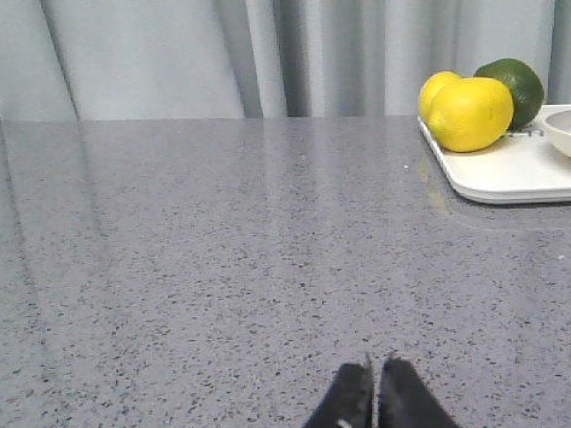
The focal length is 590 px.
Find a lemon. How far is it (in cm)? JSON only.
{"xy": [470, 113], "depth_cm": 50.0}
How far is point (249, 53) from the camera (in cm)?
67.8
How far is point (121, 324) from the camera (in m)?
0.284
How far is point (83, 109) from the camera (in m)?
0.689
